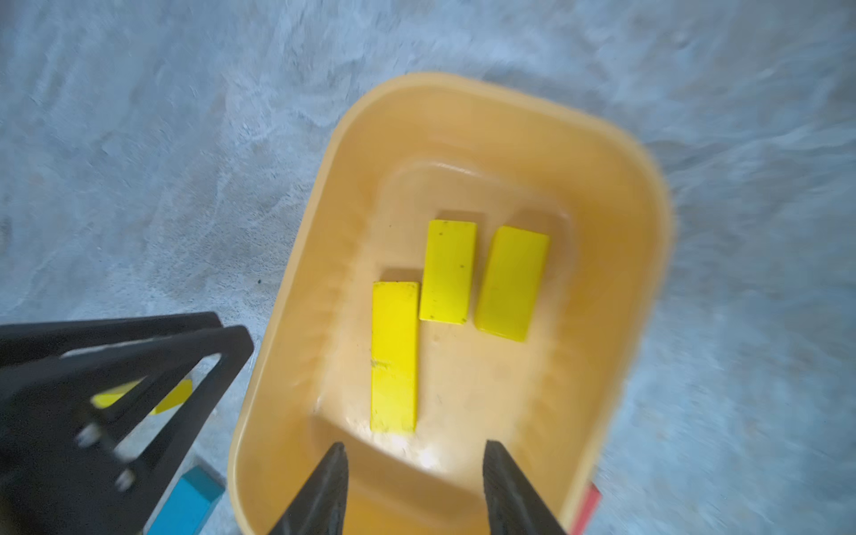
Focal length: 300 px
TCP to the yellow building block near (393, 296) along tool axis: 10.5 centimetres.
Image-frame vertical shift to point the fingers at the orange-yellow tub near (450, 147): Up.
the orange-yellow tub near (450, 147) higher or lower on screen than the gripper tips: Higher.
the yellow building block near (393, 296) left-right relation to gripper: Left.
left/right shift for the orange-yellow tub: Right by 1.8 centimetres.
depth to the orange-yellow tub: 18.7 centimetres.
